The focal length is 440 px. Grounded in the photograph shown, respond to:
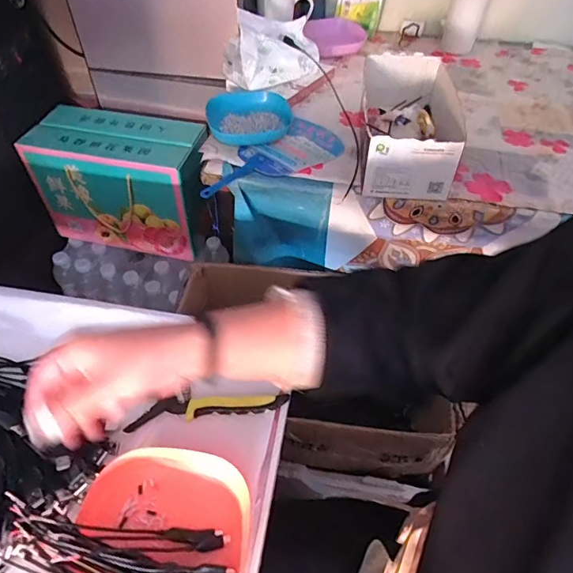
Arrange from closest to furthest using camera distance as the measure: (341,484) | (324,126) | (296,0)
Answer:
1. (341,484)
2. (324,126)
3. (296,0)

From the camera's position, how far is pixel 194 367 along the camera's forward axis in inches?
13.64

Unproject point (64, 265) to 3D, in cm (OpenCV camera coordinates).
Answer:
(-48.5, -4.7, 96.1)

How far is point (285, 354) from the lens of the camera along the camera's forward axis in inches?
14.23

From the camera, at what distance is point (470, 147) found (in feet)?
2.330

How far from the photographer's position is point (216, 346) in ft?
1.124

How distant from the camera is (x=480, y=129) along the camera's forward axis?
75.8 cm

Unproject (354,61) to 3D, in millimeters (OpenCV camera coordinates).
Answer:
(138, -458, 902)

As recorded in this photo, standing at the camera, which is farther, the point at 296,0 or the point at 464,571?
the point at 296,0

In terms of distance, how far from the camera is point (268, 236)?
2.606ft

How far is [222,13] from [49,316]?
55.5 cm

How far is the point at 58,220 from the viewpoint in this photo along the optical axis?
0.956 m

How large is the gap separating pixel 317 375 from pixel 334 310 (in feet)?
0.192

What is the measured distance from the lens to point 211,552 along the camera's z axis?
14.33 inches

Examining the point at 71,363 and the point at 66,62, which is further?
the point at 66,62

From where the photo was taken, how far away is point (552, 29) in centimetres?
103.8

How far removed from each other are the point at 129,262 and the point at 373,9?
74.1 centimetres

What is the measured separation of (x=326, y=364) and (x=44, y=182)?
782 mm

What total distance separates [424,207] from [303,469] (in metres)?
0.441

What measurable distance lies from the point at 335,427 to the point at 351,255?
11.39 inches

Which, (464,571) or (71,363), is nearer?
(464,571)

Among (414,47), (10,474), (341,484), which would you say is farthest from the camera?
(414,47)

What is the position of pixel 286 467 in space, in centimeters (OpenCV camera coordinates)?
(0.0, 28.5, 69.7)
